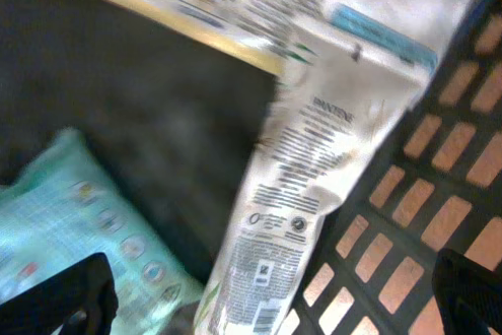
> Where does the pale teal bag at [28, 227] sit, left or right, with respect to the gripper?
left
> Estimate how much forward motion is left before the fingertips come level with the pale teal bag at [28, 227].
60 mm
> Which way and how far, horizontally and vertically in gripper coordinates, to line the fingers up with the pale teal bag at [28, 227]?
left by 123 mm, down by 34 mm
